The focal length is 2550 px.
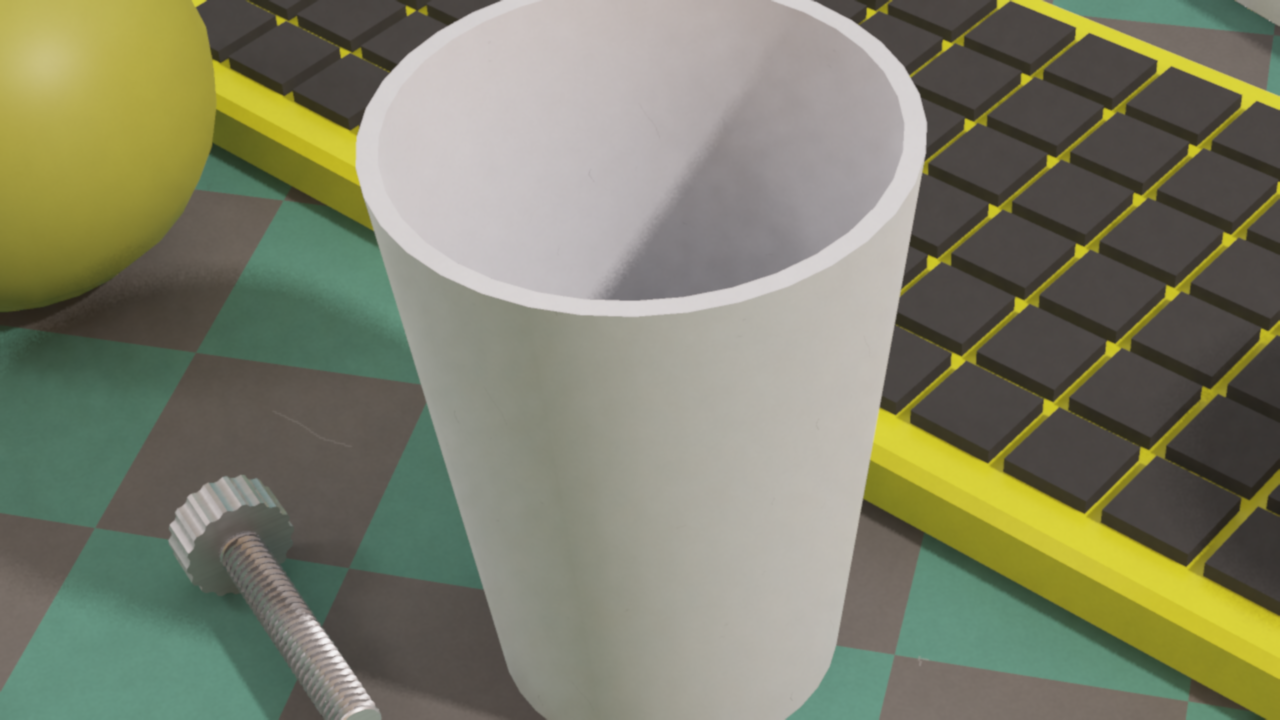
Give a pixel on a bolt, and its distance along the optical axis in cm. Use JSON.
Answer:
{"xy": [247, 561], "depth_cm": 41.5}

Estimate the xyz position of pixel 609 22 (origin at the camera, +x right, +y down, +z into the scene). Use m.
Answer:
(-0.005, -0.050, 0.381)

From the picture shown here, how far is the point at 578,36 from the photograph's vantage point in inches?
15.00

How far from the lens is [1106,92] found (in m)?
0.49

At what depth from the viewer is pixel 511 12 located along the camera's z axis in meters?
0.37

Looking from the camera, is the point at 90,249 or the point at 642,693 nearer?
the point at 642,693

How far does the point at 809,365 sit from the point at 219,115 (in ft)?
0.69

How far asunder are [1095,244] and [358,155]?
16.7cm

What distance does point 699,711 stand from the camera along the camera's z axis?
1.274 feet

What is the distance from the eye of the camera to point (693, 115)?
38.9cm

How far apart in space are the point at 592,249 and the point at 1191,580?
108 mm

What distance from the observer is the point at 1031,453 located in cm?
41.9

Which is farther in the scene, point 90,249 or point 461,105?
point 90,249

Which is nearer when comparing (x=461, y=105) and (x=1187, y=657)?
(x=461, y=105)

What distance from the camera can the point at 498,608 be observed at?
391mm

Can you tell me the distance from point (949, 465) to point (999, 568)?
0.062 feet

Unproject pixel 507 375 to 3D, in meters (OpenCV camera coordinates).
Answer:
(-0.018, 0.002, 0.337)

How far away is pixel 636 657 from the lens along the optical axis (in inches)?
14.86
